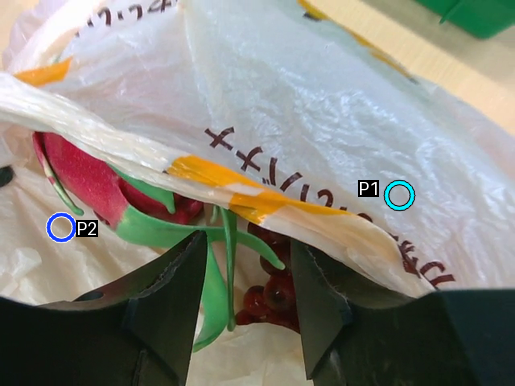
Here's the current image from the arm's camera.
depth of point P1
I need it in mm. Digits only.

117

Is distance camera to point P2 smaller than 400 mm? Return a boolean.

true

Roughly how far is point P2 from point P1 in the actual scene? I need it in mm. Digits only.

183

